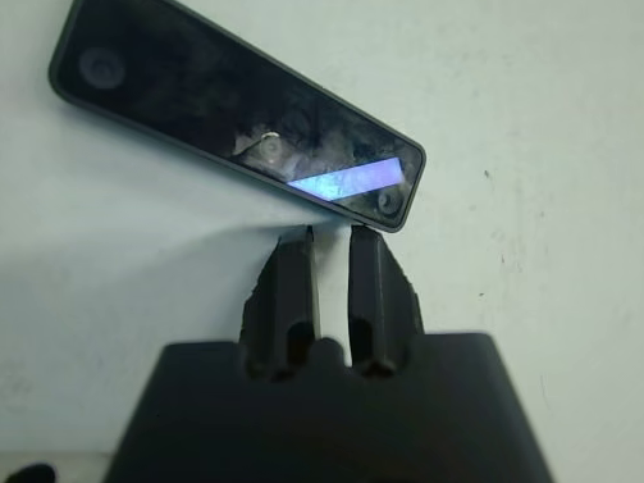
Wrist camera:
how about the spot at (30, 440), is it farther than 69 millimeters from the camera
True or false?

true

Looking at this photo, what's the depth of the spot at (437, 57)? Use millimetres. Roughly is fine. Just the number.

127

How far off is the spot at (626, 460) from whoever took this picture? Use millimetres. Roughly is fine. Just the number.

235

